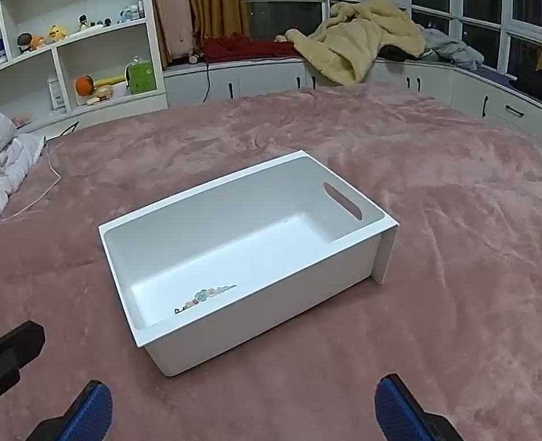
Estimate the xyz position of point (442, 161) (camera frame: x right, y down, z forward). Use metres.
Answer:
(0.342, -0.128, 0.639)

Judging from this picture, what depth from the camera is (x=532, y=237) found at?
19.36 inches

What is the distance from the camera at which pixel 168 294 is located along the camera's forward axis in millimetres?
425

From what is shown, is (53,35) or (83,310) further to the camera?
(53,35)

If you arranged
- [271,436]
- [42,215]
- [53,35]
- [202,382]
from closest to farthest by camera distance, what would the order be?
[271,436] → [202,382] → [42,215] → [53,35]

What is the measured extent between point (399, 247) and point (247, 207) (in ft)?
0.715

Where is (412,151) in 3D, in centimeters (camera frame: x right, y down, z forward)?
(27.7, -14.3, 64.6)

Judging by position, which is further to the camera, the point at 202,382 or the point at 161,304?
the point at 161,304

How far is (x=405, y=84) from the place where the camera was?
190.0 centimetres

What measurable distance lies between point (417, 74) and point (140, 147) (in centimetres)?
173.8

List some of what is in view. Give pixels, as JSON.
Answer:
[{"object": "pastel beads", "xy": [205, 297]}]

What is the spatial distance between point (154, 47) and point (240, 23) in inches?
35.80

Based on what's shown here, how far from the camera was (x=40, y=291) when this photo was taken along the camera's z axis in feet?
1.399

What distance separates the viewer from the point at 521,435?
0.791 ft

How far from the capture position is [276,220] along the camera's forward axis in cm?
52.0

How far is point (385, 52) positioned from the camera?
1792 mm

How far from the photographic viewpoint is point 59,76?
1.071 meters

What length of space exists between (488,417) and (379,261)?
22.6 cm
